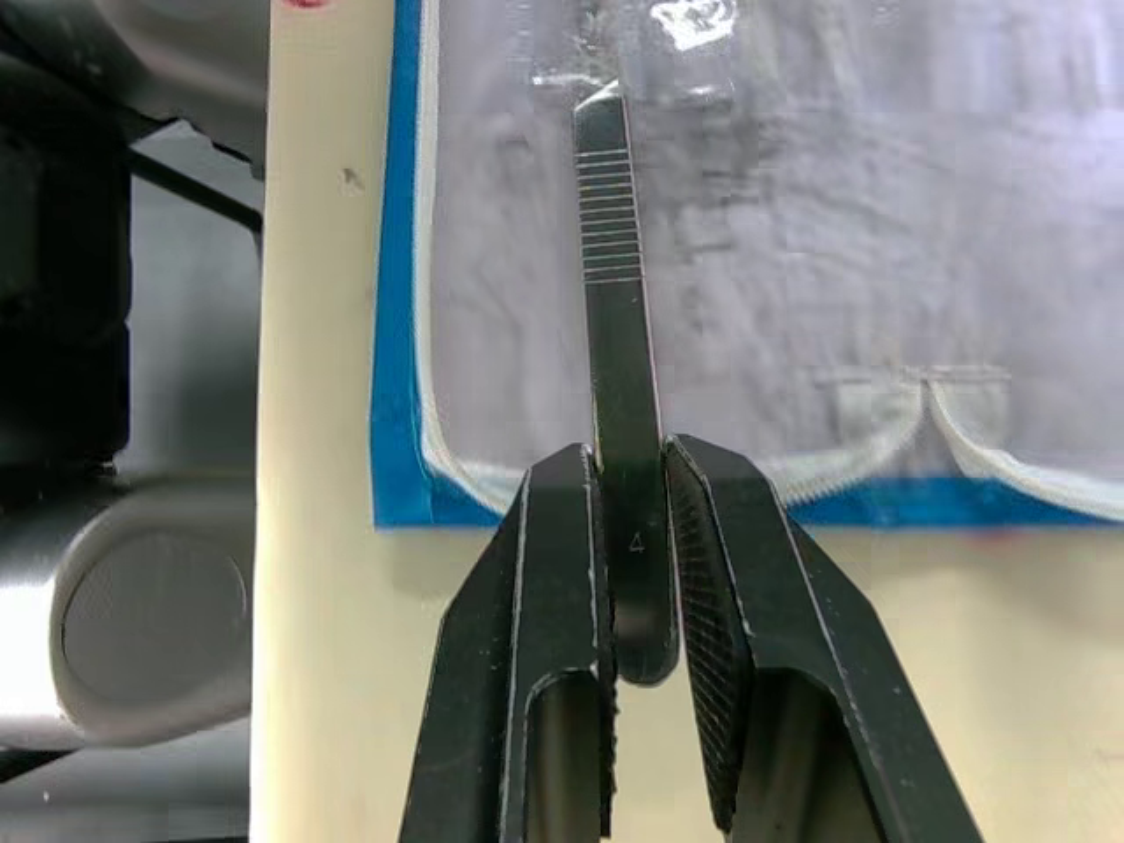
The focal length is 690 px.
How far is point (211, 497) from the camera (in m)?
0.250
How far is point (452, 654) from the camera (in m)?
0.062
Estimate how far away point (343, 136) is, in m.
0.120
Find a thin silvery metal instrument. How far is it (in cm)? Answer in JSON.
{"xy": [622, 373], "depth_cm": 10.7}
